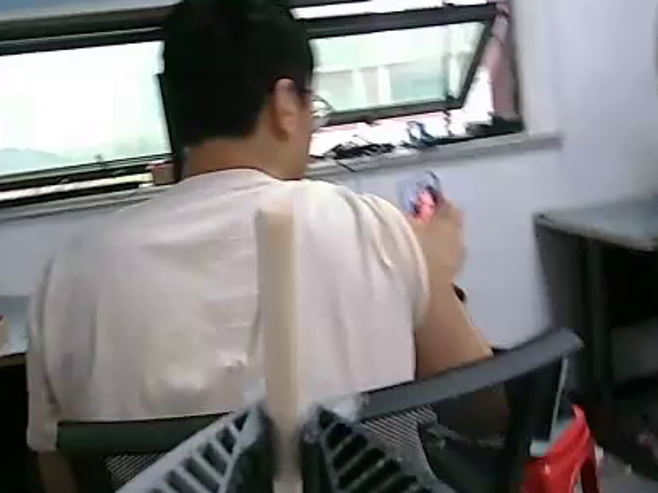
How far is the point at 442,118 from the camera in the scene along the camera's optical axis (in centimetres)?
258.8

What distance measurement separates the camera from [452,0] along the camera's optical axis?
247.2 cm

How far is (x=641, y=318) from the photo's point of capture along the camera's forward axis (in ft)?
8.365

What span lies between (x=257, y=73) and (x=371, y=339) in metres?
0.315

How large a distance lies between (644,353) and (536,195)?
68.4 cm

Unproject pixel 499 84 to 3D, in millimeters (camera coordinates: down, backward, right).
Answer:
(-565, -2581, 594)

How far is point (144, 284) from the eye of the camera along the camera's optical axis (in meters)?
0.715

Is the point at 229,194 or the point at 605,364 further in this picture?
the point at 605,364

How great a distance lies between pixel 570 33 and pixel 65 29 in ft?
5.272

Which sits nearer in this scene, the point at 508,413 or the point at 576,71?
the point at 508,413

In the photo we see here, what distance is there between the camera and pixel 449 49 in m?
2.538

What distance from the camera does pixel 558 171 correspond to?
2549 mm

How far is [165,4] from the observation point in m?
2.110

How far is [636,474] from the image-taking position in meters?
2.239

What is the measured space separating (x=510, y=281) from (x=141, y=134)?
1.339m

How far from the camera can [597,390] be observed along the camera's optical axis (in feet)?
8.153

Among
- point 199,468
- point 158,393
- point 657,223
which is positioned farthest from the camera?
point 657,223

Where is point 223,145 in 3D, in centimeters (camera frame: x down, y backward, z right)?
(-11.2, -81.7, -11.8)

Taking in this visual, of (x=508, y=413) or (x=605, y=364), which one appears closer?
(x=508, y=413)

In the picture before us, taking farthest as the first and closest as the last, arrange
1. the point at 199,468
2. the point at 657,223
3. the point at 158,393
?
1. the point at 657,223
2. the point at 158,393
3. the point at 199,468

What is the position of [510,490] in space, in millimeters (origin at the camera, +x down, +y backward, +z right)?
(277, -820, 206)

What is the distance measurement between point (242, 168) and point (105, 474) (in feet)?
1.171

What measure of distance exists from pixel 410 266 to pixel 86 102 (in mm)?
1686
